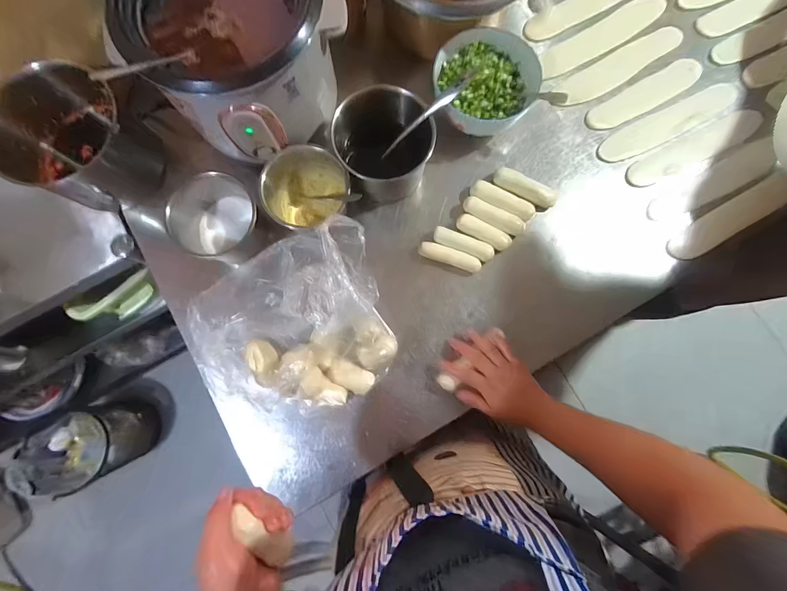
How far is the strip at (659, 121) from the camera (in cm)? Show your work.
Edges: (597, 157), (739, 87)
Real span ≈ 28.3 cm
Apparent span = sqrt((739 - 597)^2 + (157 - 87)^2) = 158 px
Focal length ≈ 340 px
Depth = focal length * real span / apparent span = 340 * 28.3 / 158 = 60.9 cm
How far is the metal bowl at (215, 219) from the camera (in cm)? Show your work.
Edges: (165, 214), (256, 214)
Real span ≈ 15.1 cm
Apparent span = 256 - 165 = 91 px
Depth = focal length * real span / apparent span = 340 * 15.1 / 91 = 56.4 cm
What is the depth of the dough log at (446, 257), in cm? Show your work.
Edges: (419, 246), (481, 267)
Real span ≈ 11.0 cm
Apparent span = sqrt((481 - 419)^2 + (267 - 246)^2) = 65 px
Depth = focal length * real span / apparent span = 340 * 11.0 / 65 = 57.5 cm
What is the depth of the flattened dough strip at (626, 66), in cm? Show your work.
Edges: (560, 104), (683, 35)
Real span ≈ 26.3 cm
Apparent span = sqrt((683 - 560)^2 + (104 - 35)^2) = 141 px
Depth = focal length * real span / apparent span = 340 * 26.3 / 141 = 63.4 cm
